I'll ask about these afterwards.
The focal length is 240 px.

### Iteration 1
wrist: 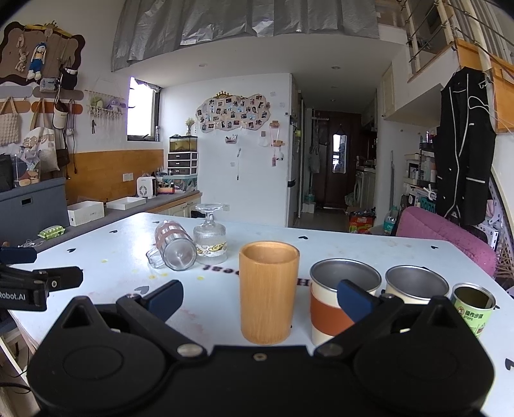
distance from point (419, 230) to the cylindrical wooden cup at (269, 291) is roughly 962 mm
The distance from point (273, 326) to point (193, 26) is 2159 mm.
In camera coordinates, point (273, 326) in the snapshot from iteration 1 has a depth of 263 mm.

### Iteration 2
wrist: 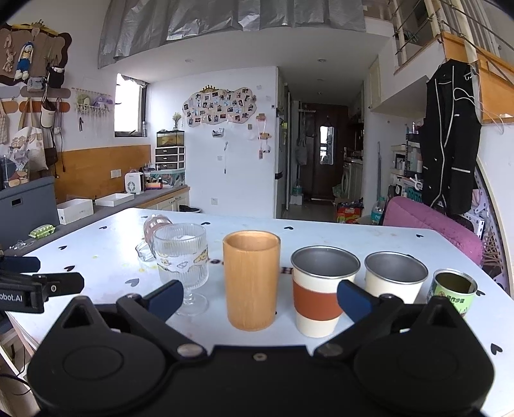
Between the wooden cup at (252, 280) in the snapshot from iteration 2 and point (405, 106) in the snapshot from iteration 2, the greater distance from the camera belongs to point (405, 106) in the snapshot from iteration 2.
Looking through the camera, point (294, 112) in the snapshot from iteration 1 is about 2623 mm away.
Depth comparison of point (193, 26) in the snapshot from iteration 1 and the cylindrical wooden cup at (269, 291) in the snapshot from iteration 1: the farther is point (193, 26) in the snapshot from iteration 1.
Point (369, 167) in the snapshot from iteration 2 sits 2367 mm from the camera.
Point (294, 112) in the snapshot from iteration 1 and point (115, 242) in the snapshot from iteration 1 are 2582 mm apart.
